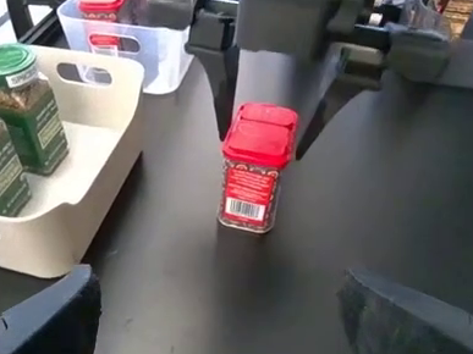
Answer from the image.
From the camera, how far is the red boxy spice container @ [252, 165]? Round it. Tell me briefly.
Roughly 28 cm from the viewpoint.

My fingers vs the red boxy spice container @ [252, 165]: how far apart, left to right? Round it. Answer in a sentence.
It's 4 cm to the right.

